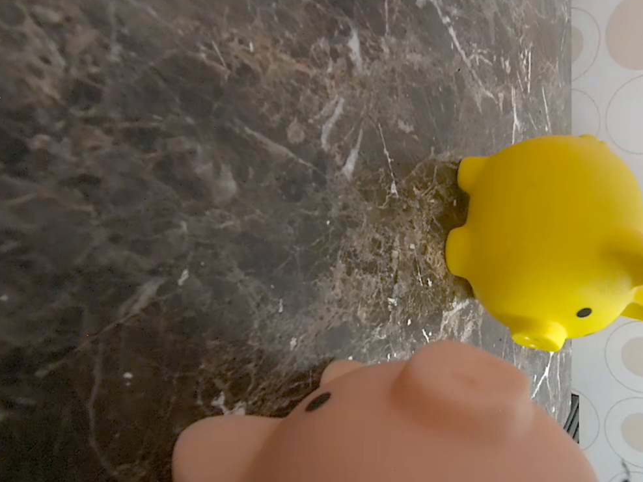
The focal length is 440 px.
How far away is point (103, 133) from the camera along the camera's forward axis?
11.2cm

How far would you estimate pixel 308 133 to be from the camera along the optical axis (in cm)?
16.4

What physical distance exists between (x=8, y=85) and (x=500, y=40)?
1.095 ft

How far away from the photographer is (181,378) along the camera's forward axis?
124 mm

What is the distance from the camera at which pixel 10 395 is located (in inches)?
3.80

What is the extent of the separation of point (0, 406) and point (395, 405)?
78 millimetres

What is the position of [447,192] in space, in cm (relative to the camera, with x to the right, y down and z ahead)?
(7.7, -2.7, 25.5)

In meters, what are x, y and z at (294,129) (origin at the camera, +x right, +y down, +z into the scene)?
(-0.008, -0.036, 0.158)

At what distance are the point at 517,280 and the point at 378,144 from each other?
0.325 ft

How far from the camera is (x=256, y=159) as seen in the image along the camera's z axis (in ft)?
0.477

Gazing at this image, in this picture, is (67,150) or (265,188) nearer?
(67,150)

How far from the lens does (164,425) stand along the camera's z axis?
0.120 metres

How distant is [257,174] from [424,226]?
116 mm

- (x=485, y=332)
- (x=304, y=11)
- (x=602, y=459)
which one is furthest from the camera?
(x=602, y=459)

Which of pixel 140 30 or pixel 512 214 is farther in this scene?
pixel 512 214

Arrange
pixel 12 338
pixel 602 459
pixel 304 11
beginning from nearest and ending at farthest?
pixel 12 338 → pixel 304 11 → pixel 602 459

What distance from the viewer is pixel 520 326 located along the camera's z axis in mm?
227

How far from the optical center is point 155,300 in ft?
0.390

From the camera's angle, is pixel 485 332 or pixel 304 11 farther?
pixel 485 332

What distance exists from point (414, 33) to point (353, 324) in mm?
144

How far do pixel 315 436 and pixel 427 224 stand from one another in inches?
6.31

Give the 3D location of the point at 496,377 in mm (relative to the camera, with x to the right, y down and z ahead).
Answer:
(42, 31, 98)

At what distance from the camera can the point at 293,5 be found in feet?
0.525
